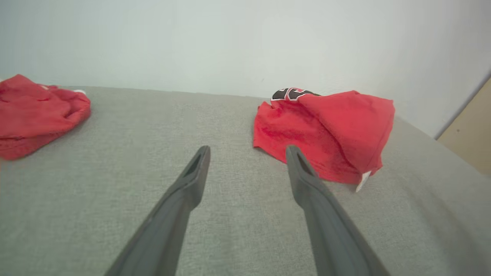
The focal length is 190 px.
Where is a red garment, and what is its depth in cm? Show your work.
Position in the image: (336, 125)
Edges: (257, 114), (384, 146)
Size in pixels = sqrt((384 - 257)^2 + (146 - 114)^2) = 131 px
True size: about 18.6 cm
Depth = focal length * true size / size in pixels = 190 * 18.6 / 131 = 27.0 cm
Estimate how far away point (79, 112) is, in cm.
25.3
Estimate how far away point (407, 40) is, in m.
0.66
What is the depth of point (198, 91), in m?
0.60
